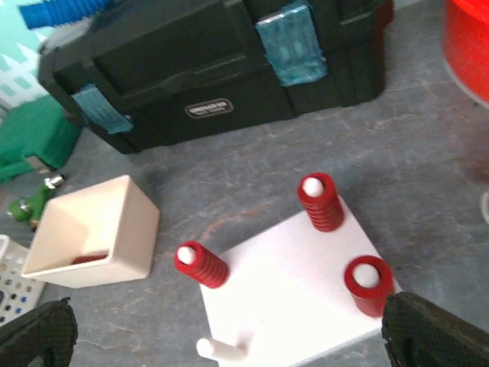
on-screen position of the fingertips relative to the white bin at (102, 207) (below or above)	below
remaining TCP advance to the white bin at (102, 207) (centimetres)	31
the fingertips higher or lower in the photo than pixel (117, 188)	lower
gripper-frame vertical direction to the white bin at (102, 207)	down
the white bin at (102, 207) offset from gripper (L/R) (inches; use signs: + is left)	6
